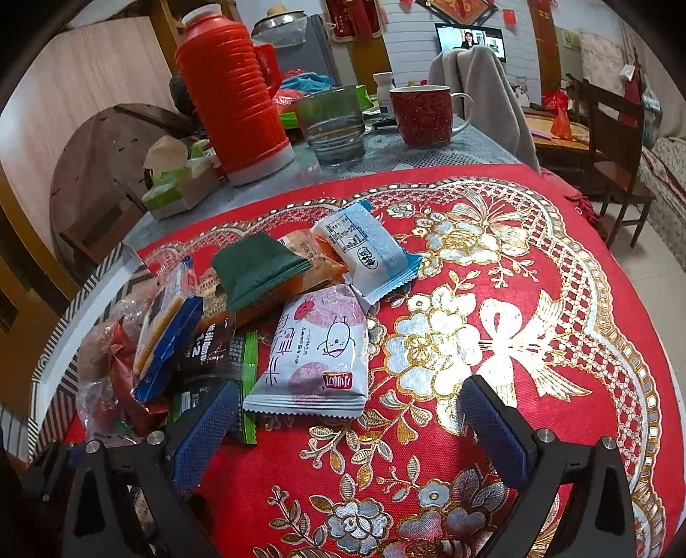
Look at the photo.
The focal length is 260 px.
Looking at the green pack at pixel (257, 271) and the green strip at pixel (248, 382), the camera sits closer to the green strip.
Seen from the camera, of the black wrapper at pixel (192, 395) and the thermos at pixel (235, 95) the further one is the thermos.
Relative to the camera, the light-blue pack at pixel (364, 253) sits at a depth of 0.156 m.
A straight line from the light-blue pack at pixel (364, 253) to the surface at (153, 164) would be 0.520 m long.
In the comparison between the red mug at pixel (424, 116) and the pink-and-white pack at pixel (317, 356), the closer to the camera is the pink-and-white pack.
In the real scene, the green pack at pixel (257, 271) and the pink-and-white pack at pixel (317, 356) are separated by 0.072 m, point to point.
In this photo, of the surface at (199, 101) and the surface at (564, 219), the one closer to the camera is the surface at (564, 219).
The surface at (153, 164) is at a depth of 0.371 m.
